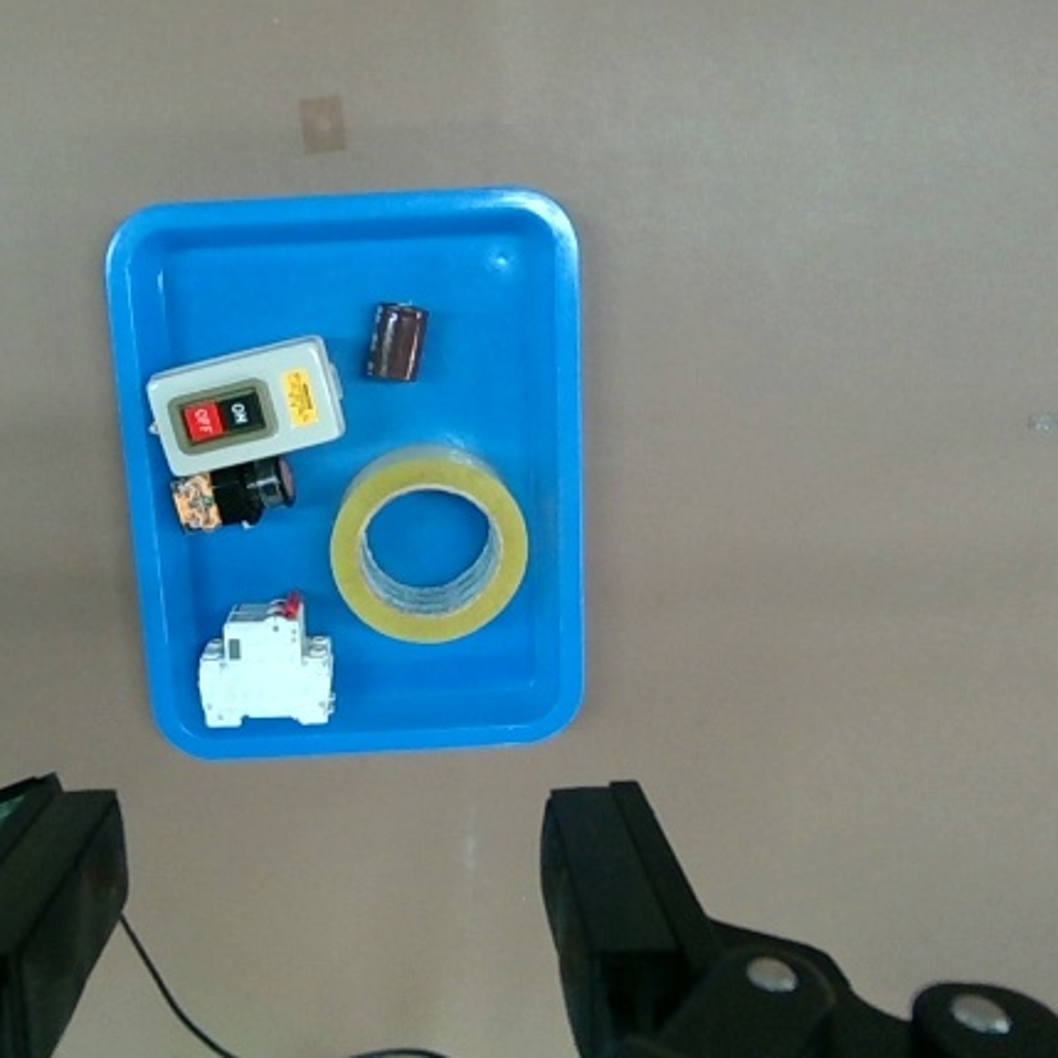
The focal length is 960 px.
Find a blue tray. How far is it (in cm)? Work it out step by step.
Position in the image: (129, 346)
Edges: (339, 197), (366, 752)
Size in pixels = √((366 - 339)² + (752 - 197)²) = 556 px
Real size ≈ 32.9 cm
Depth = focal length · real size / size in pixels = 960 · 32.9 / 556 = 56.8 cm
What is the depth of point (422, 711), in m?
0.601
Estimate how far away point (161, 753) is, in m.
0.622
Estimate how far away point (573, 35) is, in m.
0.535
